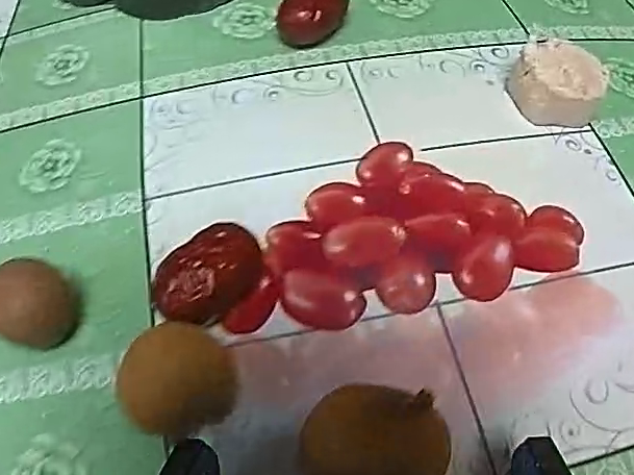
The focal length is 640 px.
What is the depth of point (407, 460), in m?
0.112
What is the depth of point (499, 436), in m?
0.135
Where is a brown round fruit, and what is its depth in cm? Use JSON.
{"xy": [27, 300], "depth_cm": 13.2}
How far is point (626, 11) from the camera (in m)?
0.229
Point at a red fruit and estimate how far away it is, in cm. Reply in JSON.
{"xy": [322, 300], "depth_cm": 15.3}
